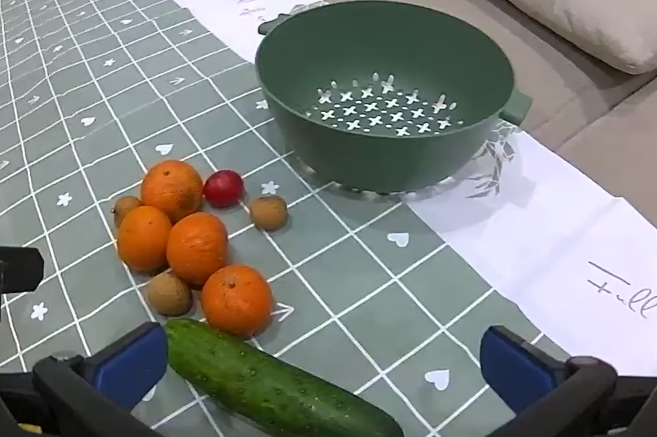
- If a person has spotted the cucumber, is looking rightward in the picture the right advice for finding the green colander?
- Yes.
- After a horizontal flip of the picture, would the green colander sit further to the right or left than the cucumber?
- Left.
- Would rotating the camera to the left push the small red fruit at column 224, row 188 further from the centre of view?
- No.
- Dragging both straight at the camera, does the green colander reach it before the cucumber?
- No.
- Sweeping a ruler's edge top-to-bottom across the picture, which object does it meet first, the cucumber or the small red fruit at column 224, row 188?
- The small red fruit.
